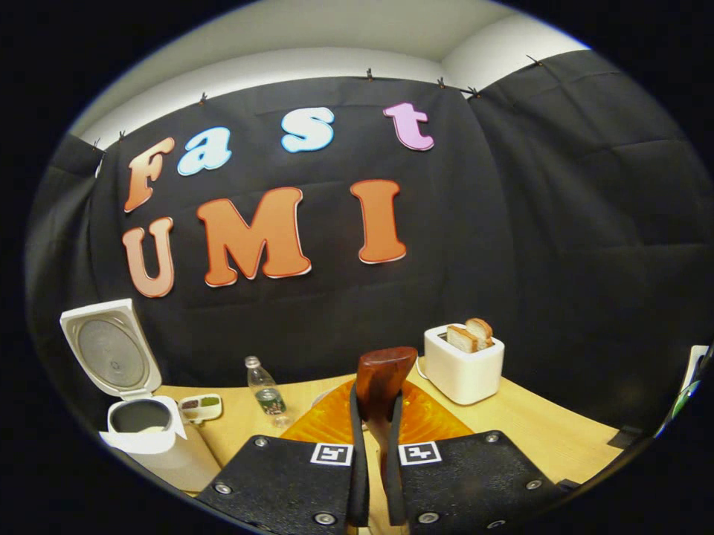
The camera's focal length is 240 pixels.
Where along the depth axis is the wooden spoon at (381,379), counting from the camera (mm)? 99 mm
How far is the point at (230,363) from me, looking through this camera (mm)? 698 mm
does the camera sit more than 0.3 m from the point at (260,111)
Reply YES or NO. YES
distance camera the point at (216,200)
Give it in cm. 66.2 cm
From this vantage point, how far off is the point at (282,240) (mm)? 707 mm
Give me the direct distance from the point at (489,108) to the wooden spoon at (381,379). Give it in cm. 124.6 cm
